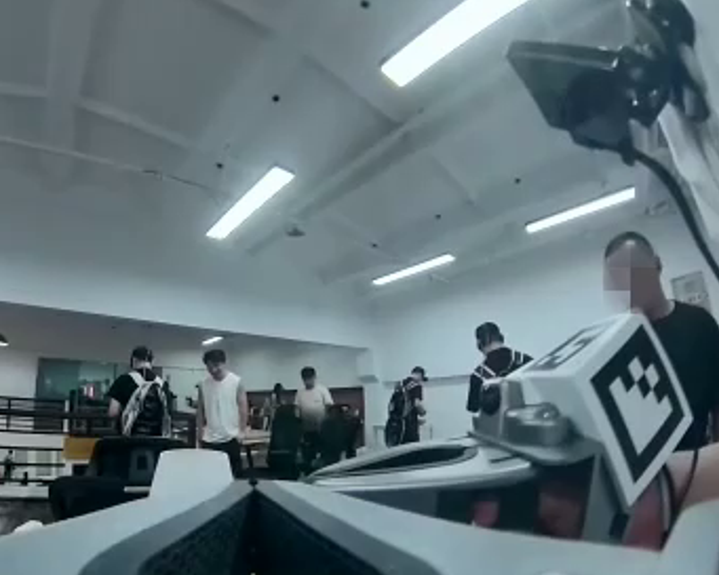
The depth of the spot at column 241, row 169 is 324.4 centimeters.
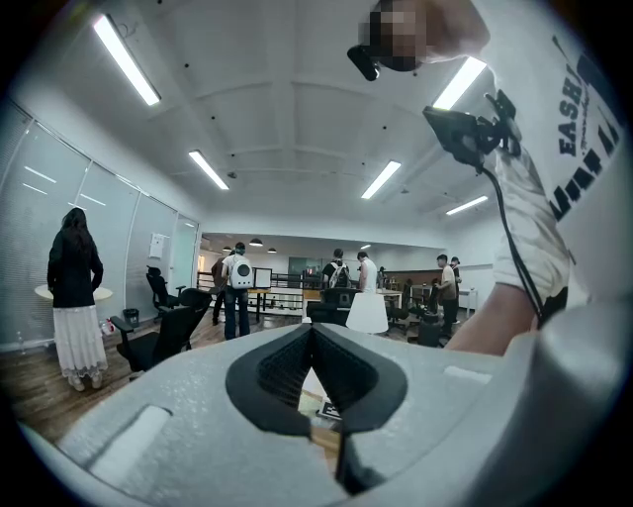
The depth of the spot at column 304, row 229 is 399.8 centimeters.
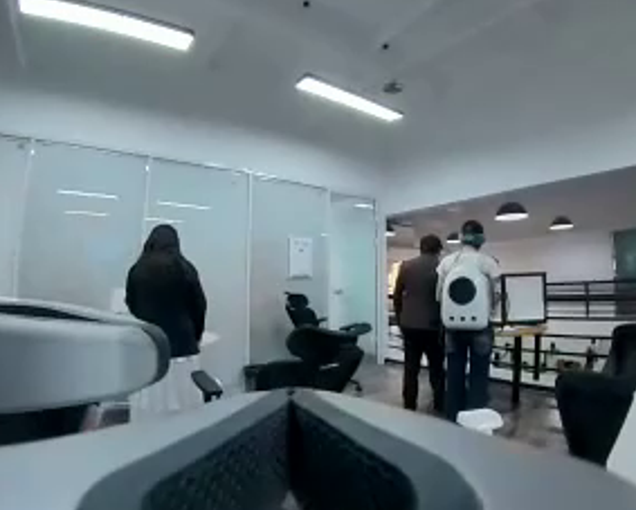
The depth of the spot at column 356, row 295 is 454.6 centimeters.
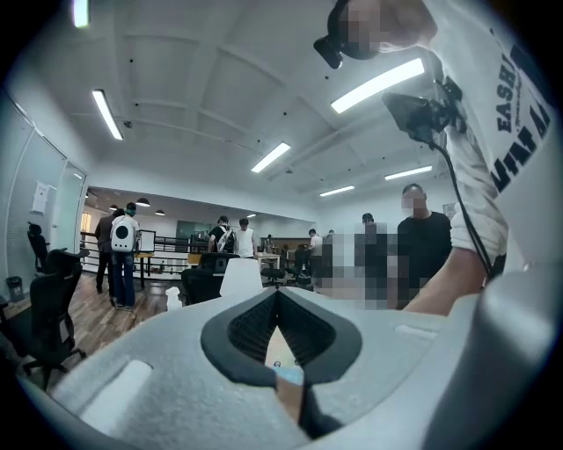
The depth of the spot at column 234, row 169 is 389.7 centimeters.
